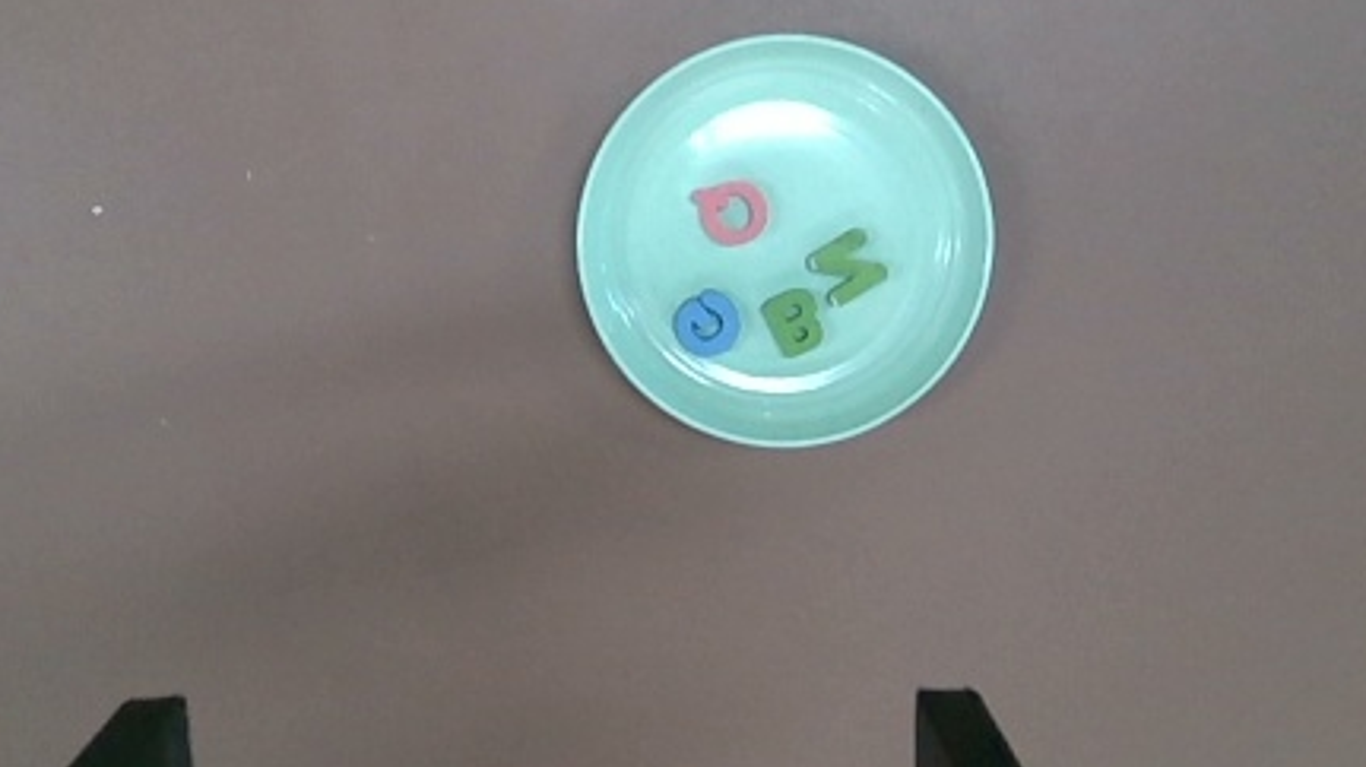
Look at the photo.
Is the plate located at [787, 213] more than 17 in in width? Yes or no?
no
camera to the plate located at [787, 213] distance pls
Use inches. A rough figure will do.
24 in
